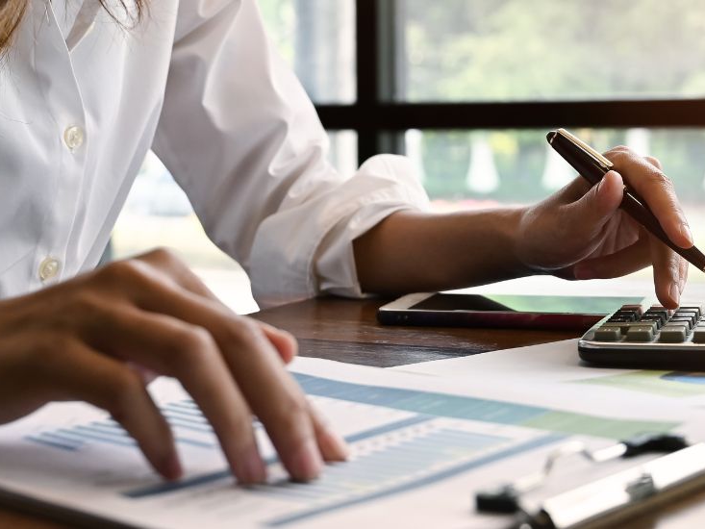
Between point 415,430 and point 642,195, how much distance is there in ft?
1.34

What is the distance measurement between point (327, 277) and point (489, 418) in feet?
1.92

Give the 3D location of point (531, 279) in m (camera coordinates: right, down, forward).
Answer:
(0.17, 0.01, 1.22)

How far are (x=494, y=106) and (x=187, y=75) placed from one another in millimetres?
1553

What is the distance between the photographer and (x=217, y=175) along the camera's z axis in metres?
1.33

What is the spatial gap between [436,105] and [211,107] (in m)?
1.59

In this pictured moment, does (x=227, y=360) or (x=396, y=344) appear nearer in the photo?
(x=227, y=360)

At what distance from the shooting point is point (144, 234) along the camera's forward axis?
127 inches

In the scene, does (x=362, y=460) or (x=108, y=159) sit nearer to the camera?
(x=362, y=460)

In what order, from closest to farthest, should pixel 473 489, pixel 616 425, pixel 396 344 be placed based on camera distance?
pixel 473 489 → pixel 616 425 → pixel 396 344

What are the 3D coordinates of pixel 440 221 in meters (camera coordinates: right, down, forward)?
(0.08, -0.04, 1.10)

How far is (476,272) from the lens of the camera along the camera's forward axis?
1.06 meters

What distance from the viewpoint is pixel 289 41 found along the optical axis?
3063 millimetres

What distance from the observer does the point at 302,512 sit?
430 millimetres

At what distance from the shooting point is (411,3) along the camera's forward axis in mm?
2924

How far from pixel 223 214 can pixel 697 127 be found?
1.48m

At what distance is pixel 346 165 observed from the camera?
300cm

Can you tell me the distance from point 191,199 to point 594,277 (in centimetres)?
53

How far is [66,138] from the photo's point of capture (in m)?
1.05

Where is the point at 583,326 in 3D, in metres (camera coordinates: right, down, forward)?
(0.16, 0.04, 0.87)

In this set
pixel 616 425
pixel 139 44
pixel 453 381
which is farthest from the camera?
pixel 139 44

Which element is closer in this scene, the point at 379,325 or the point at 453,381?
the point at 453,381

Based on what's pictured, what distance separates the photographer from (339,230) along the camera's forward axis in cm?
117
